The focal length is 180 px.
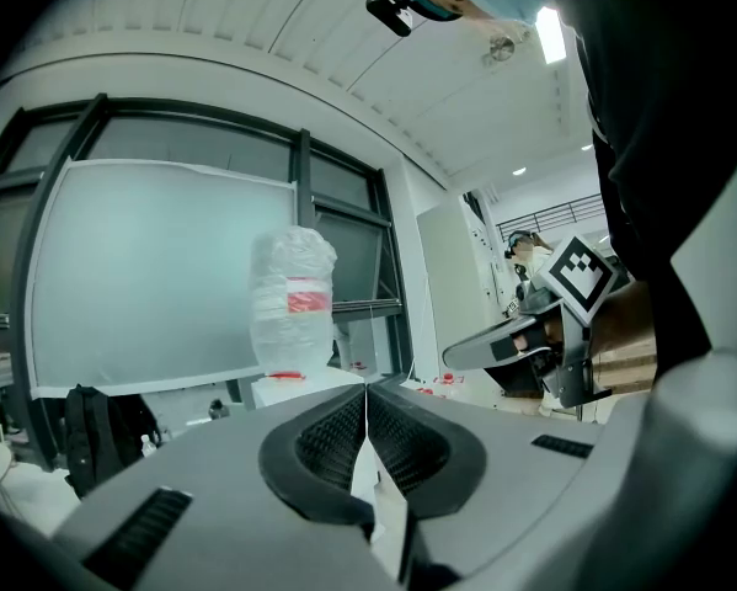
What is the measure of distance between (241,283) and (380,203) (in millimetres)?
1648

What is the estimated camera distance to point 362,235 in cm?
176.2

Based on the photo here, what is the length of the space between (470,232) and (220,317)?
1.85 metres

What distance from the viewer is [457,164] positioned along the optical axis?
2290 mm

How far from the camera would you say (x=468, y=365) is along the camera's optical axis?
0.17 metres

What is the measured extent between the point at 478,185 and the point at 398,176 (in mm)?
1424

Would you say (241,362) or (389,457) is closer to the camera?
(389,457)

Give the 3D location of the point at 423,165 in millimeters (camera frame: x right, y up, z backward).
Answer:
(725, 1685, -2065)

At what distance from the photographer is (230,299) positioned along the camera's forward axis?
941 millimetres

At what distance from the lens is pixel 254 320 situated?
523mm

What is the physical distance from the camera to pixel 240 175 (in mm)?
1011

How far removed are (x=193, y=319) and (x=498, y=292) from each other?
246.1 cm

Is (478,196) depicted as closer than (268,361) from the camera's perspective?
No

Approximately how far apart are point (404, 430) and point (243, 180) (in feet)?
5.17

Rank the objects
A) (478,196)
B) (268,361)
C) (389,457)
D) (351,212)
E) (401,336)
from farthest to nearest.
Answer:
(478,196) → (401,336) → (351,212) → (268,361) → (389,457)

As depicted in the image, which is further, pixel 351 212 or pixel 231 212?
pixel 351 212

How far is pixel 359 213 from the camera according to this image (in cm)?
158.5

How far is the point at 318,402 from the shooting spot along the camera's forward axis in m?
0.08

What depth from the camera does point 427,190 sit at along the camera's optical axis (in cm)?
205.0

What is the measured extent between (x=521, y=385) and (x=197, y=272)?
4.374 feet

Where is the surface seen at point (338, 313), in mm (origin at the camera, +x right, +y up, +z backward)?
(-213, -129, -1318)

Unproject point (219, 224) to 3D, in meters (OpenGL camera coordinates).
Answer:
(-0.923, 0.440, -0.920)

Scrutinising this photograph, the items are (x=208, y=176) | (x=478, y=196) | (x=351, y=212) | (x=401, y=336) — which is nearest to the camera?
(x=208, y=176)
